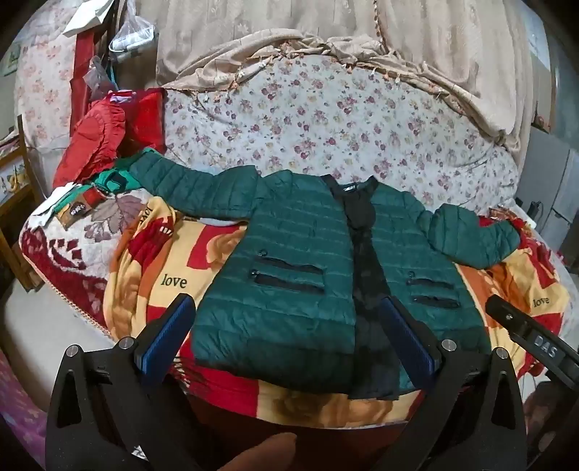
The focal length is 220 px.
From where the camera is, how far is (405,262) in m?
0.386

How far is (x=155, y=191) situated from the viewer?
484mm

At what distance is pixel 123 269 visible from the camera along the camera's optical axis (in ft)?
1.088

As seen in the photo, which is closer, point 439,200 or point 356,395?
point 356,395

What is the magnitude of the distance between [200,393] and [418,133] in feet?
2.959

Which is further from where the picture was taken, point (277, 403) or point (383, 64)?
point (383, 64)

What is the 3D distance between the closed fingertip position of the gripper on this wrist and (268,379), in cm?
15.8

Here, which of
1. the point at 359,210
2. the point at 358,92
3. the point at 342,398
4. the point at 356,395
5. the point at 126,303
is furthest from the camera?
the point at 358,92

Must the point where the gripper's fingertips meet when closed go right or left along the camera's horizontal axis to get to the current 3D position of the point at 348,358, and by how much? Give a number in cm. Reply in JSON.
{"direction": "right", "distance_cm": 7.4}

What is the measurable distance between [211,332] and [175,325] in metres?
0.183

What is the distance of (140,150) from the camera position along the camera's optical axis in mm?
576

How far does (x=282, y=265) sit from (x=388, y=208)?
36.3 centimetres

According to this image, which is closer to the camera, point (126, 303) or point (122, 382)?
point (122, 382)

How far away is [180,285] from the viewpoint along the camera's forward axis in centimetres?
33.9

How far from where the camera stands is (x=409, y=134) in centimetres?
61.5

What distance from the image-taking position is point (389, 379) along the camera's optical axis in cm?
21.6

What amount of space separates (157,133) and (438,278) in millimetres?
924

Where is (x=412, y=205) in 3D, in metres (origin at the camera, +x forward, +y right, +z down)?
(0.548, 0.350, -0.087)

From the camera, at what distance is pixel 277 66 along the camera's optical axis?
0.600 metres

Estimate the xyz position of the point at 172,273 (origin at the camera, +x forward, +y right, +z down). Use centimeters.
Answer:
(35.8, -20.5, 6.4)

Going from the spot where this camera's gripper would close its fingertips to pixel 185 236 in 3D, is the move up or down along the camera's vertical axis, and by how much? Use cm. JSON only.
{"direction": "up", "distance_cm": 3.7}

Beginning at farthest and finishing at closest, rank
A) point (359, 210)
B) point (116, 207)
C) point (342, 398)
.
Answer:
point (359, 210) → point (116, 207) → point (342, 398)

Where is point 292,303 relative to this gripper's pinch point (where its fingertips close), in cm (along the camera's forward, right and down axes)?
(15.7, 0.7, 5.3)

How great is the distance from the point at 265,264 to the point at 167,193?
344mm

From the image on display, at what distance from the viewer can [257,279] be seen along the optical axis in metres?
0.320

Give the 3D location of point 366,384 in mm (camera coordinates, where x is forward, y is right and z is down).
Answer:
(211, 95, 175)

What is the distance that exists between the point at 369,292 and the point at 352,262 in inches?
2.71
